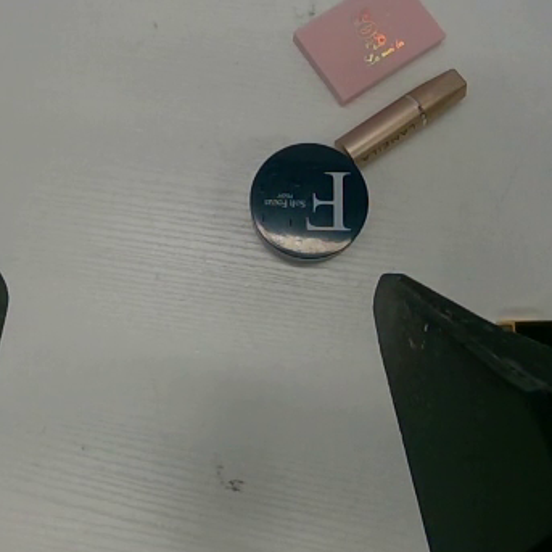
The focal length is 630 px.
the compact located at (309,195) real width: 0.061 meters
the rose-gold tube camera distance: 0.348 meters
